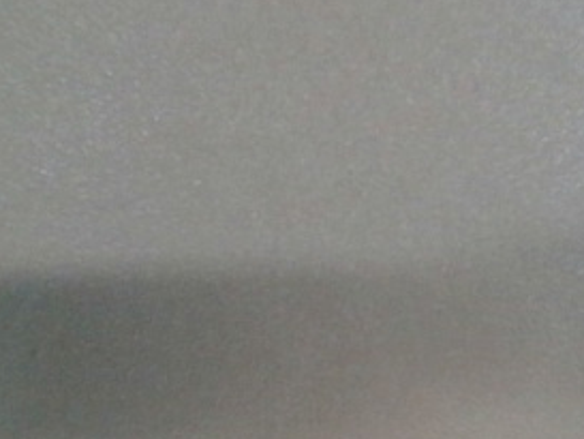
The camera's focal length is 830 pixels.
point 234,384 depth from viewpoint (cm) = 16
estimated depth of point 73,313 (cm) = 16
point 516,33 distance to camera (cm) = 15
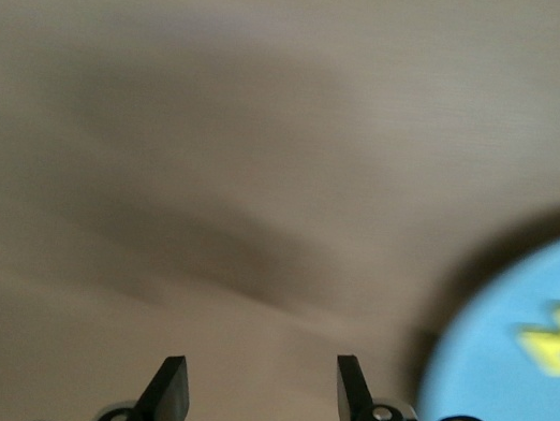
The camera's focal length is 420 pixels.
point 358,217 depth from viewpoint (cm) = 20
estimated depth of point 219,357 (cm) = 23
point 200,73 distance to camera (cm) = 19
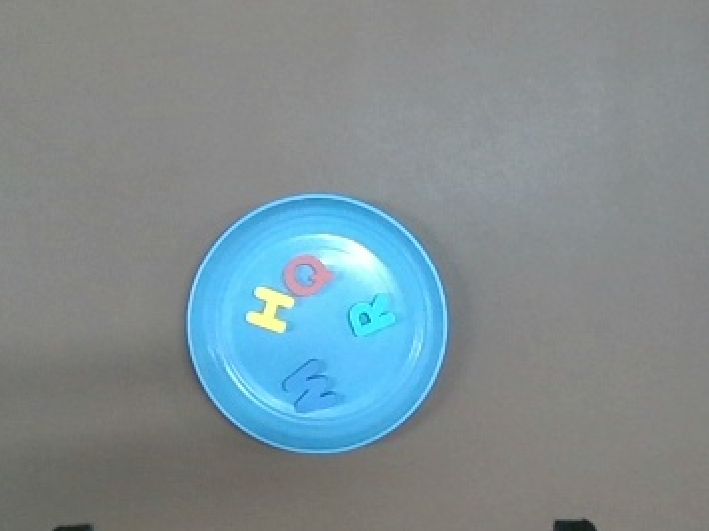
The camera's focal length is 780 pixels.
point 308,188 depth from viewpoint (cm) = 61
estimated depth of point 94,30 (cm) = 60
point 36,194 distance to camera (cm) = 61
